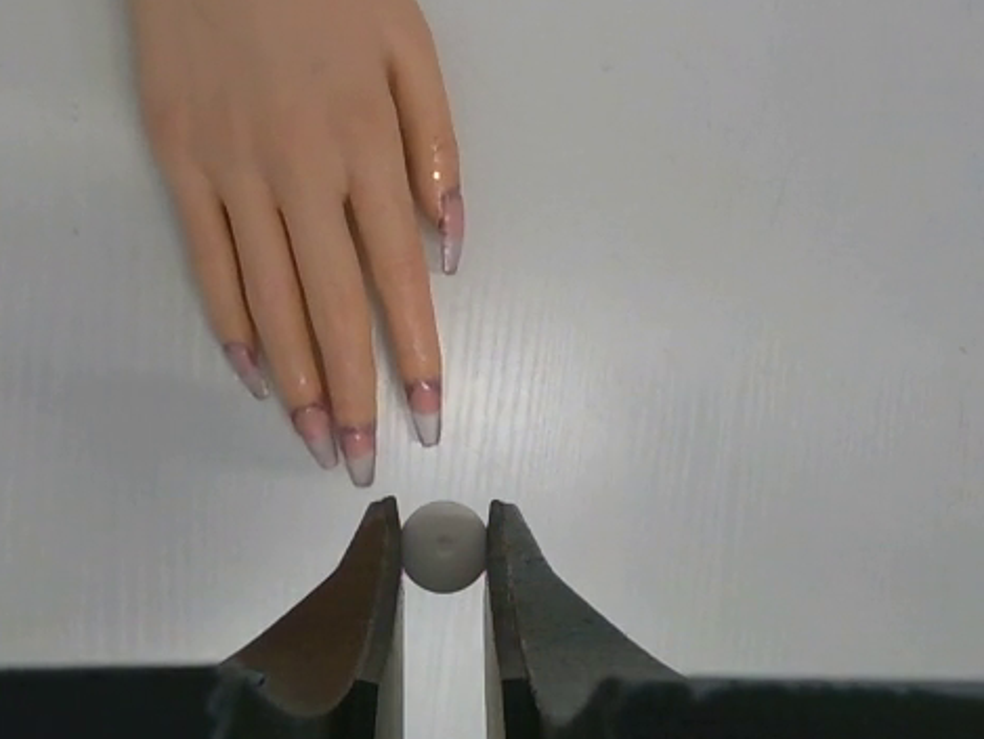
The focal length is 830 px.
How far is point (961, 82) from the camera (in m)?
0.296
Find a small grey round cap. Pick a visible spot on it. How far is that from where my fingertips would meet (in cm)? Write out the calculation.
Where the fingertips would meet: at (450, 521), depth ≈ 14.9 cm
Small grey round cap: at (443, 534), depth ≈ 13.3 cm
Forward = object depth - fingertip depth = 13.3 - 14.9 = -1.6 cm
Right of the fingertips ≈ -0.1 cm
Down from the fingertips ≈ 0.0 cm
Total distance = √(forward² + right² + down²) = √((-1.6)² + (-0.1)² + 0.0²) = 1.6 cm
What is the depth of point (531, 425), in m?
0.274
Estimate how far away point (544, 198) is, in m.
0.266
